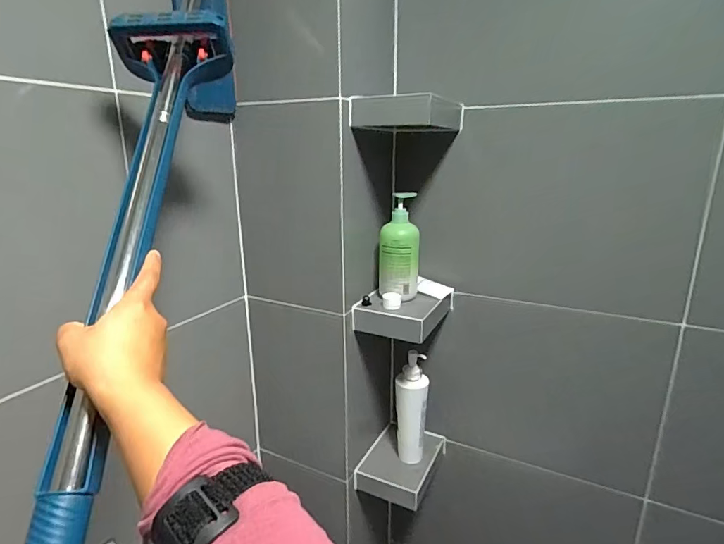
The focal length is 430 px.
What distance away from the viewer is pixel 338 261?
834mm

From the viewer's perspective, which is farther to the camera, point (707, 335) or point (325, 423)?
point (325, 423)

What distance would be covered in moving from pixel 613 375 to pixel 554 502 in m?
0.357

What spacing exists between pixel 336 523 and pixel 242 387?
402 millimetres

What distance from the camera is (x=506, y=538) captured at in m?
1.183

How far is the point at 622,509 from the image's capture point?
38.29 inches

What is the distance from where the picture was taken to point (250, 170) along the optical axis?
897 mm

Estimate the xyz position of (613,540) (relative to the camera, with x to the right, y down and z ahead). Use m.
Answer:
(0.587, 0.627, 1.004)

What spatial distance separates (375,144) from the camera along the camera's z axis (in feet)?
3.272

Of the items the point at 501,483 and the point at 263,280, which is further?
the point at 501,483

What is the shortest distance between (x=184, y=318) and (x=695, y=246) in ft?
3.288

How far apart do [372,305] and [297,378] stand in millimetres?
248

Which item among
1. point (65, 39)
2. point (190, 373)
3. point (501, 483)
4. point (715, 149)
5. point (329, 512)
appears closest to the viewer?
point (65, 39)

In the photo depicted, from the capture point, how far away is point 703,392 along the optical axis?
2.941ft

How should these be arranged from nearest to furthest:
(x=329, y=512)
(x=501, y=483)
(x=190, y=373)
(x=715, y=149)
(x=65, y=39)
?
(x=65, y=39)
(x=715, y=149)
(x=190, y=373)
(x=329, y=512)
(x=501, y=483)

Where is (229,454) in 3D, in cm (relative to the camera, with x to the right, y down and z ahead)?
(-8.1, 11.2, 26.5)

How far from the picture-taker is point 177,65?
1.841 ft

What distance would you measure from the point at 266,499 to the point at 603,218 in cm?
117.2

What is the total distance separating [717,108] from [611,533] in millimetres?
931

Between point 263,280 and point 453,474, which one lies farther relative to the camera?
point 453,474

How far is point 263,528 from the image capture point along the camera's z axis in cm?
22.5

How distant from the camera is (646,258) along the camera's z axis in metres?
0.941

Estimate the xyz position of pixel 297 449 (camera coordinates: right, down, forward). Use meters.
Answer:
(-0.154, 0.425, 1.028)
